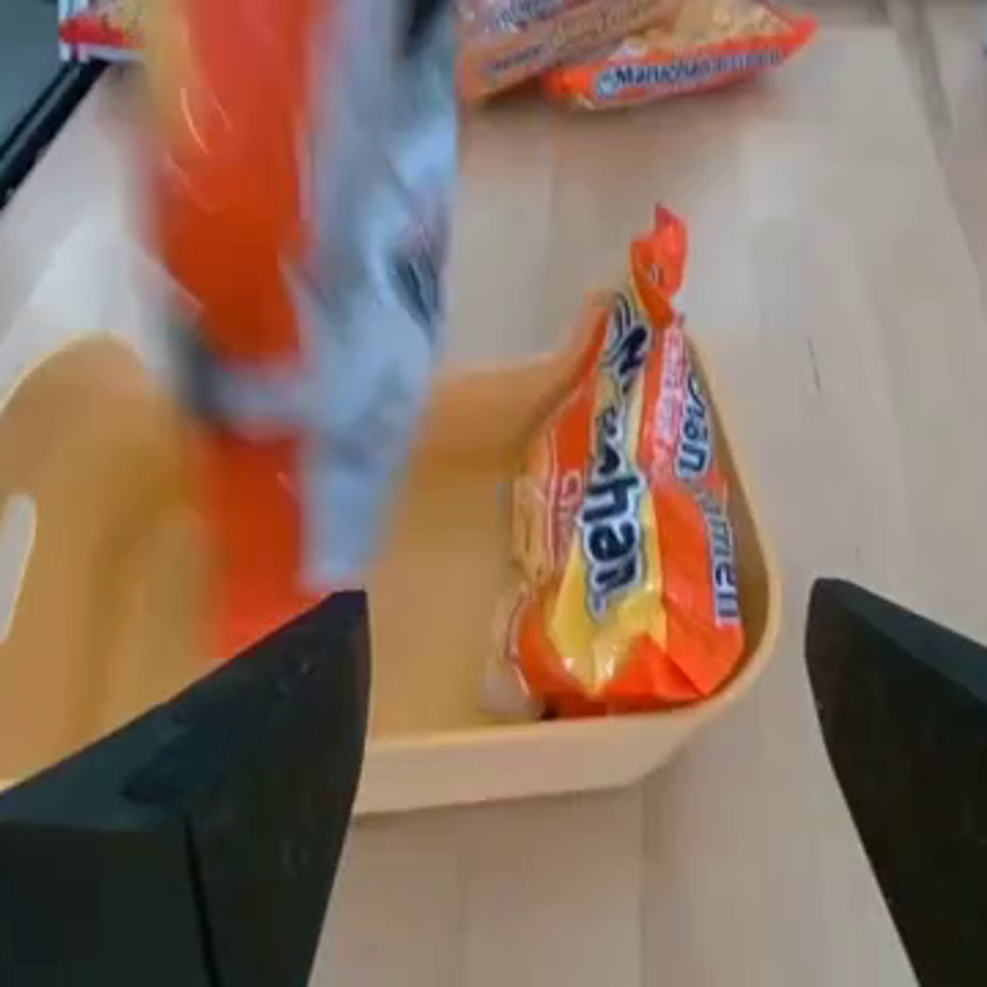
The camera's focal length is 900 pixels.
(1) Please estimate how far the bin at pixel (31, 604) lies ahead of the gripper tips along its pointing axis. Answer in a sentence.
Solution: Moving straight along its axis, the tool tip reaches the level of the bin at pixel (31, 604) after 4.7in.
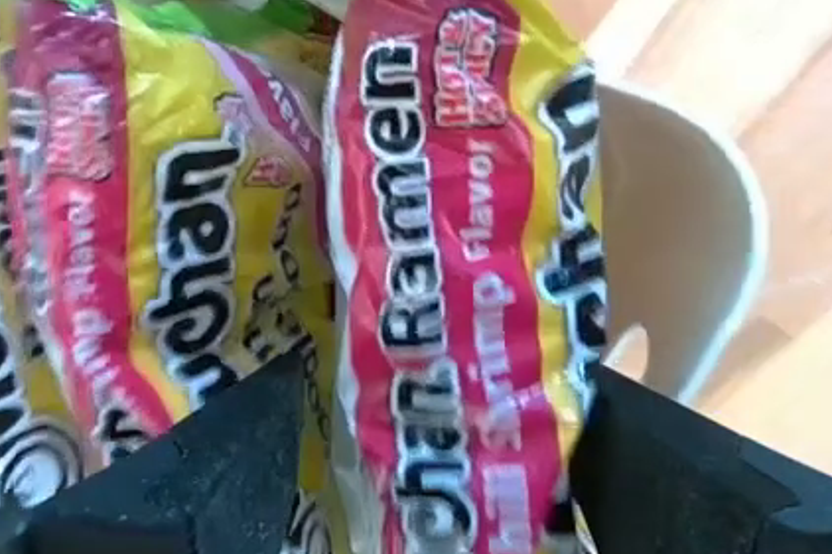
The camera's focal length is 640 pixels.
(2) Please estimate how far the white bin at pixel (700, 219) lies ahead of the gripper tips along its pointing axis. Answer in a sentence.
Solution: Moving straight along its axis, the tool tip reaches the level of the white bin at pixel (700, 219) after 2.5in.
